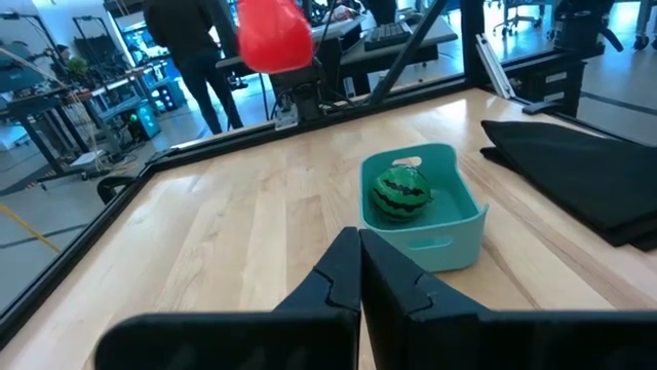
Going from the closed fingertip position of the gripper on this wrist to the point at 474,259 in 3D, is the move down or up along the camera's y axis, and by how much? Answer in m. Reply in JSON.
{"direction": "down", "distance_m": 0.041}

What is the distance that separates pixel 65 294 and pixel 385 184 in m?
0.403

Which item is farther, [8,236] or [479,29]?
[8,236]

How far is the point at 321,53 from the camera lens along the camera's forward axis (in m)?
1.035

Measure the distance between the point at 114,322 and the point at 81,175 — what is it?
4568 mm

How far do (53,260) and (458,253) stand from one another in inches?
20.32

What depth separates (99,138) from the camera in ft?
13.367

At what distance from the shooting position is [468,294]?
0.262m

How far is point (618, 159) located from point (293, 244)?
360mm

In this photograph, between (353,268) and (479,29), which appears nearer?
(353,268)

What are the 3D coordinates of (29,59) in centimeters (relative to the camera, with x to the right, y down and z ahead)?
(-327.1, -139.7, 356.7)

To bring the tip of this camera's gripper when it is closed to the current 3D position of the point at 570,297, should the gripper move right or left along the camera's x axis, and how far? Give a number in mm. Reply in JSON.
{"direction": "right", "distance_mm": 163}

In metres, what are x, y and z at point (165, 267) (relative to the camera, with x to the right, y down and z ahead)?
(-0.198, 0.095, 0.396)

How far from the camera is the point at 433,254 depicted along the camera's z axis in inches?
10.73

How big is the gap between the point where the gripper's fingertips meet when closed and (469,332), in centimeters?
7.1

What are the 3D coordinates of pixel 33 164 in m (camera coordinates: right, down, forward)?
(-3.791, -0.295, 4.184)

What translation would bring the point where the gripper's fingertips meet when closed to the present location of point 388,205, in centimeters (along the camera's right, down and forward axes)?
(4.9, -0.2, 23.2)

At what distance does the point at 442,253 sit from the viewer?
0.271 m

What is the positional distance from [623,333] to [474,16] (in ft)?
2.509

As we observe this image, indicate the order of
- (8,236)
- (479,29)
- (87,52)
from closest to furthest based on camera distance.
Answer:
(479,29)
(8,236)
(87,52)

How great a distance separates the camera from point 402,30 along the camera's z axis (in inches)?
42.65

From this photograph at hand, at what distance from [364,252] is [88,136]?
4937mm

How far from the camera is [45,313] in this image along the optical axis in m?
0.373

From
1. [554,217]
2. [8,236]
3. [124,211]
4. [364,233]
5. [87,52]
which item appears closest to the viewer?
[364,233]

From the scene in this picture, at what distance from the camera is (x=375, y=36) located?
3.663ft

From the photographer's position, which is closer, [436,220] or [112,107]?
[436,220]

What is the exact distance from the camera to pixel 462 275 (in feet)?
0.917
